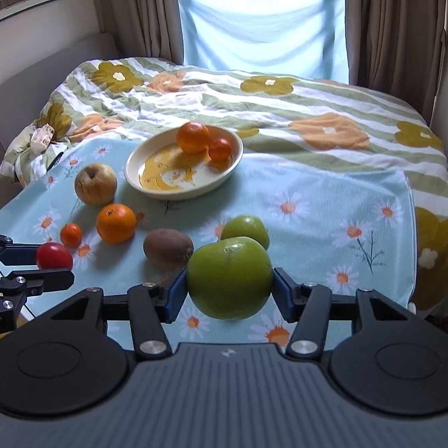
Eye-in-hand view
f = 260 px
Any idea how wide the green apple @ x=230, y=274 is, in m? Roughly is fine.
About 0.04 metres
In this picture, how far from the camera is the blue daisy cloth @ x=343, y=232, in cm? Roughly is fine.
About 31 centimetres
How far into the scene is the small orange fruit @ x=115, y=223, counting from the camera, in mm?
About 314 millimetres
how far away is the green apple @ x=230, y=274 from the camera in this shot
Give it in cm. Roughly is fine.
About 12 centimetres
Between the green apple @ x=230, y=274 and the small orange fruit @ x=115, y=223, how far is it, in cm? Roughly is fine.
About 24 centimetres
